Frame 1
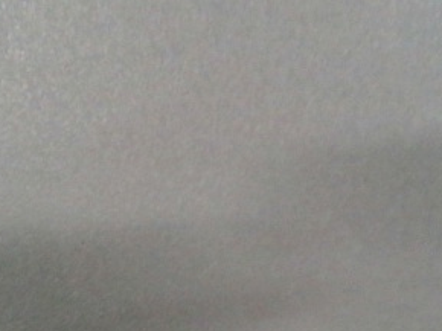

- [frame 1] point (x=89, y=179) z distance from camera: 0.154 meters
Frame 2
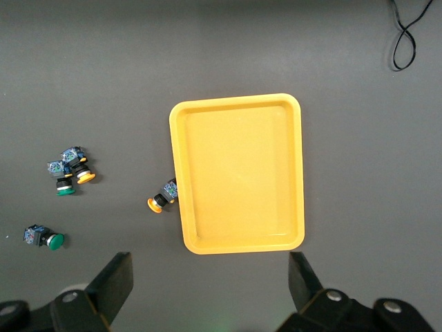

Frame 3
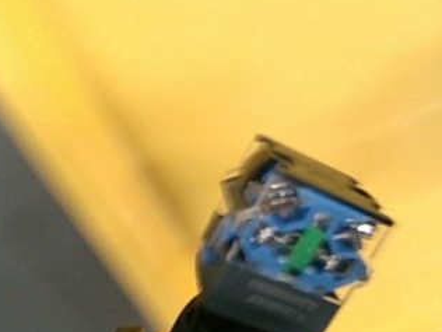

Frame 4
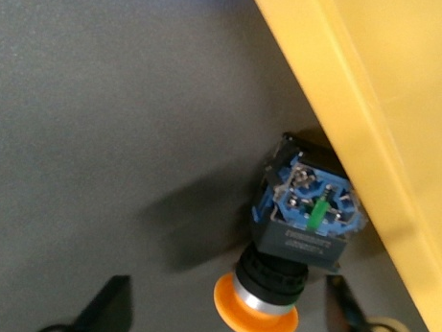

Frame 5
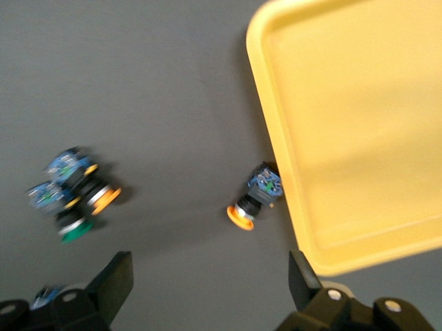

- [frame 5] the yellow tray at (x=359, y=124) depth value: 0.307 meters
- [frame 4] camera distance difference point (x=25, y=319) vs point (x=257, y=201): 0.036 meters
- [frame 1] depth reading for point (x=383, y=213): 0.151 meters
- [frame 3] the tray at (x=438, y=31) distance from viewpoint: 0.245 meters
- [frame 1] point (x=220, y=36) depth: 0.149 meters
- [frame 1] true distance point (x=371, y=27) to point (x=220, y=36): 0.037 meters
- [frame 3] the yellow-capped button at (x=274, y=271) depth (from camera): 0.124 meters
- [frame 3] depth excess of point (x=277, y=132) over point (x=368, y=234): 0.134 meters
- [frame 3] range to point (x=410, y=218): 0.283 meters
